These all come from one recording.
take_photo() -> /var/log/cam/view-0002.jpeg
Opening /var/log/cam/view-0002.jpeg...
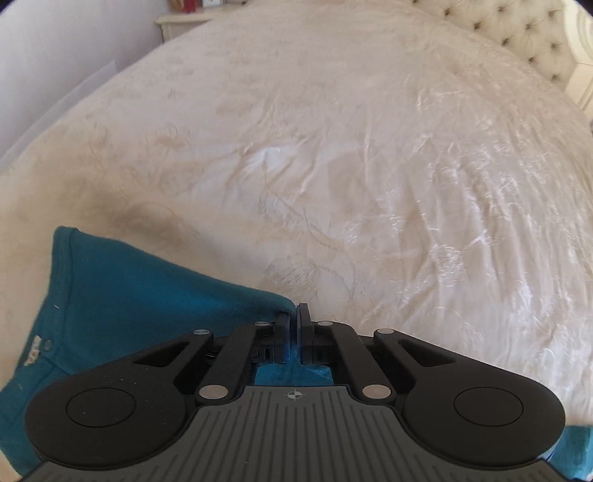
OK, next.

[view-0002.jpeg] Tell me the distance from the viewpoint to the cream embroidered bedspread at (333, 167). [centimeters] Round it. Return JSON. {"answer_cm": 34}
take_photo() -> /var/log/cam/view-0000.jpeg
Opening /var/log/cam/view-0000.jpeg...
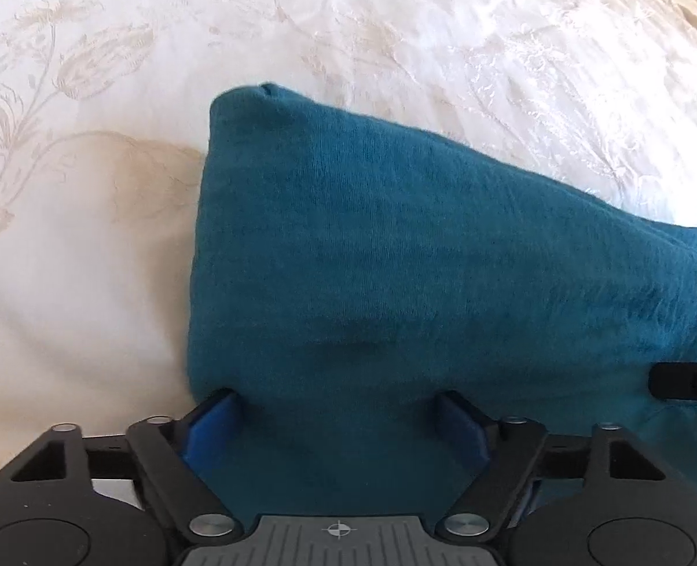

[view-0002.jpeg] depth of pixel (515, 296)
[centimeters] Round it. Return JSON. {"answer_cm": 27}
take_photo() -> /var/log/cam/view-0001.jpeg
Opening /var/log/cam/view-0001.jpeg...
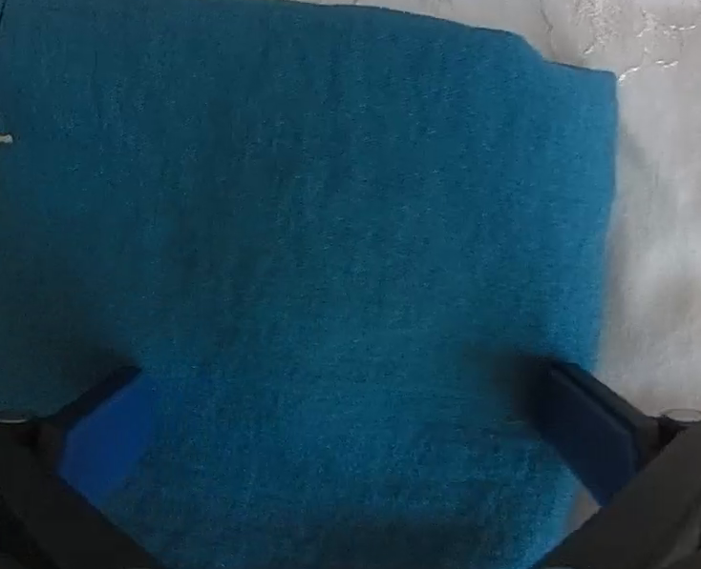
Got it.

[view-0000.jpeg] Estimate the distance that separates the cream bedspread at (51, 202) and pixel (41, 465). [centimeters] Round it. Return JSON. {"answer_cm": 12}
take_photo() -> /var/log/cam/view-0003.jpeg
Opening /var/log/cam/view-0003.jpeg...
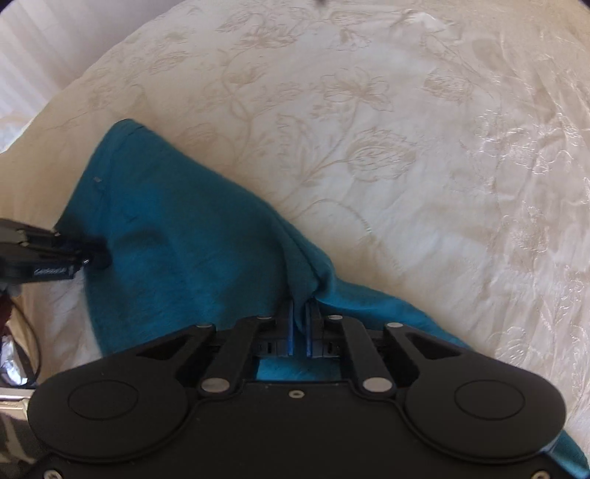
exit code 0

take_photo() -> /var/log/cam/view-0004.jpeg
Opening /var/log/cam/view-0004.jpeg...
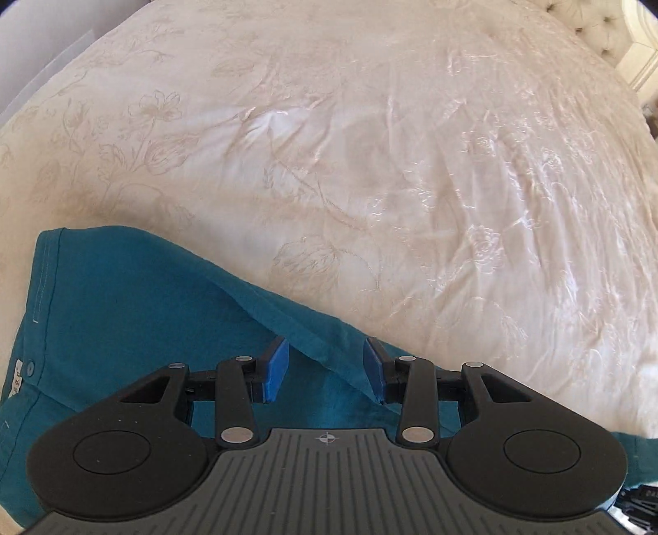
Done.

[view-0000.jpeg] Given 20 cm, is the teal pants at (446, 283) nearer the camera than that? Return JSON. {"answer": true}
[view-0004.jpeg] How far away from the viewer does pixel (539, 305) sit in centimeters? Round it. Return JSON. {"answer_cm": 27}
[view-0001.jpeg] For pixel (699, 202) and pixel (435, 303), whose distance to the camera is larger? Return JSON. {"answer": "pixel (699, 202)"}
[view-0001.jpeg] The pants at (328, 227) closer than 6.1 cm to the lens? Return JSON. {"answer": false}
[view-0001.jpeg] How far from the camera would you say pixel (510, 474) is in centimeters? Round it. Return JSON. {"answer_cm": 12}
